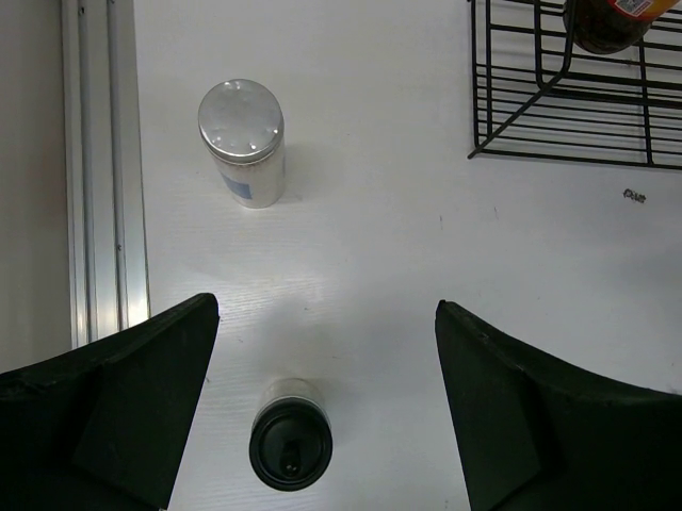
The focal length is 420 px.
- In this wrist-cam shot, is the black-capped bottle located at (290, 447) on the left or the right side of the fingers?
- left
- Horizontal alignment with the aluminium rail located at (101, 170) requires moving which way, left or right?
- left
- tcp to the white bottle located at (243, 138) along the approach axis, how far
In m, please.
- 0.160 m
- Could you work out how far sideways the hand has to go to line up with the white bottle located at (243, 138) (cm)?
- 6.1 cm left
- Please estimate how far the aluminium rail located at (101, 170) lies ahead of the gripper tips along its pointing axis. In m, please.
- 0.261 m
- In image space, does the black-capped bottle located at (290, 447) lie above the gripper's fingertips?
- no
